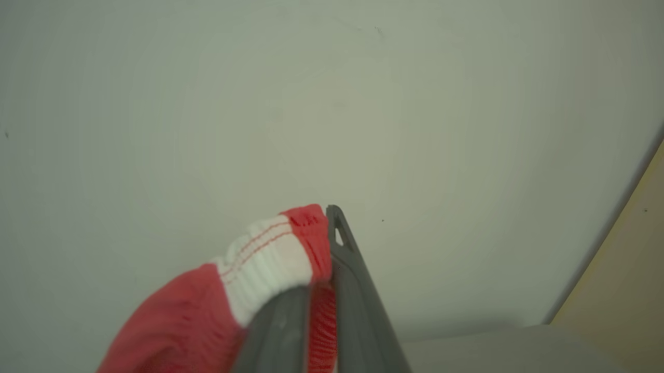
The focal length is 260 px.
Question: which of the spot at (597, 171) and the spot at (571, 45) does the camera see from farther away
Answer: the spot at (597, 171)

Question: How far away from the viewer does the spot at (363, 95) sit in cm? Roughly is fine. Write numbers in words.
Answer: thirty-six centimetres

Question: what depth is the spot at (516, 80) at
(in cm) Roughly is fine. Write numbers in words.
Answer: thirty-nine centimetres

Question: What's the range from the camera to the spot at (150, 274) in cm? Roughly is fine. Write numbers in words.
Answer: thirty-nine centimetres

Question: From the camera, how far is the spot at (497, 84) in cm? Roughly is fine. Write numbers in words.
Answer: thirty-nine centimetres

